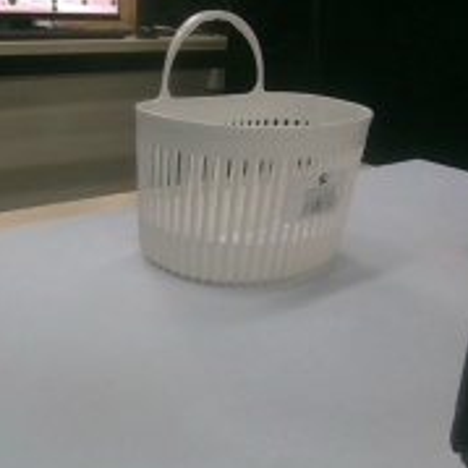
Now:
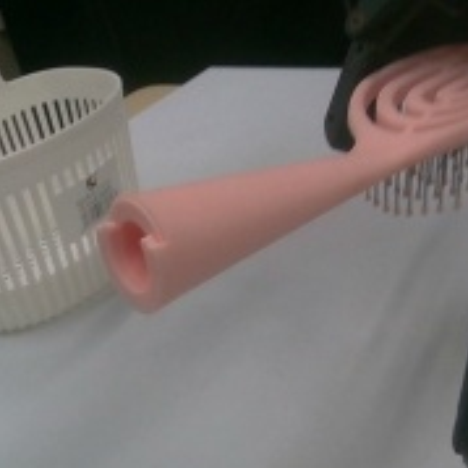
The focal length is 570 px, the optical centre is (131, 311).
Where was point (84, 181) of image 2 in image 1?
[318, 175]
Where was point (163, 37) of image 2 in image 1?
hidden
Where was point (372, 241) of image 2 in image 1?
out of view
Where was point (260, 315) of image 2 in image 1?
[435, 339]
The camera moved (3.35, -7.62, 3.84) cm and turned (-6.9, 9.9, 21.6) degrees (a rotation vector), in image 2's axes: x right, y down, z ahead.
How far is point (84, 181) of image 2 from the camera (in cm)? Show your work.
Match in image 1: (318, 175)
Lens distortion: small
With the camera's turn undone = (318, 175) rotated by (6.9, -9.9, -21.6) degrees = (146, 65)
Disparity in y = 65 - 181 = -116 px
Pixels from centre = 65 - 311 = -246 px
Depth = (focal length * move down - pixels from centre * move ahead) / disparity = (570 * (-7.62) - (-246) * 3.84) / (-116) = (-4343.4 - (-944.64)) / (-116) = -3398.76 / (-116) = 29.3 cm
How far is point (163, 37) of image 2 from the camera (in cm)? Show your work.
Match in image 1: hidden, so can't triangulate
Estimated depth ~ 126.1 cm
